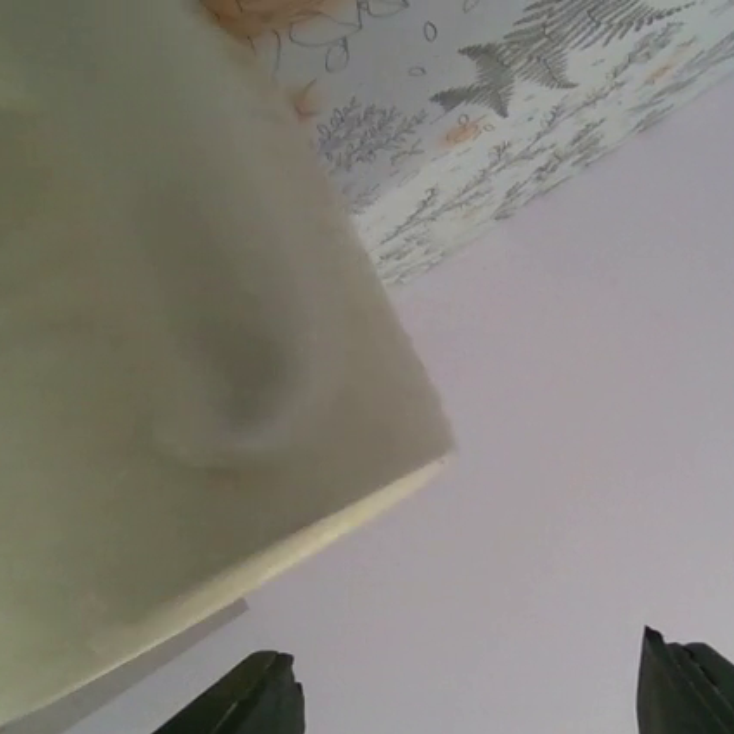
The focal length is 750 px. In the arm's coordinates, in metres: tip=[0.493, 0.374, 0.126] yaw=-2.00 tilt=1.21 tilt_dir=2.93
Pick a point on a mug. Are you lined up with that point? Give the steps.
Mug: pixel (64, 347)
Going straight down, the gripper lands at: (258, 290)
Error right in the image: about -0.024 m
Error up in the image: about 0.004 m
Image right, in the arm's axes = (cos(yaw), sin(yaw)) = (cos(-2.00), sin(-2.00)) = (-0.416, -0.909)
Image up, in the arm's axes = (-sin(yaw), cos(yaw)) = (0.909, -0.416)
Move = error right * image right + error up * image up = -0.024 * (-0.416, -0.909) + 0.004 * (0.909, -0.416) = (0.014, 0.020) m
Target = tip + move = (0.493, 0.374) + (0.014, 0.020) = (0.507, 0.394) m
Distance to move = sqrt(0.014^2 + 0.020^2) = 0.024 m
Lined up (within 0.02 m)? 0.024 >= 0.02, so no
